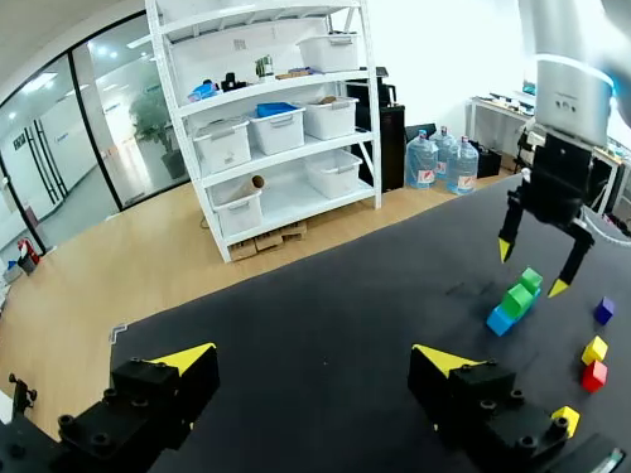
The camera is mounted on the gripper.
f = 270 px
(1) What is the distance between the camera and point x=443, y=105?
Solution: The camera is 2.16 metres from point x=443, y=105.
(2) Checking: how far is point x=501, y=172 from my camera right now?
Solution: I'd say 2.21 metres.
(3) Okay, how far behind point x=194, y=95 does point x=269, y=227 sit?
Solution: 0.51 metres behind.
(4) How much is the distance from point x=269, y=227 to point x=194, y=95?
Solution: That's roughly 0.90 metres.
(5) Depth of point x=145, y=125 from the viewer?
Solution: Roughly 2.29 metres.
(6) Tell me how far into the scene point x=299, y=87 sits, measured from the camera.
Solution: 1.65 metres.
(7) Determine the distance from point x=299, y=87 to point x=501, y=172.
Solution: Approximately 2.14 metres.
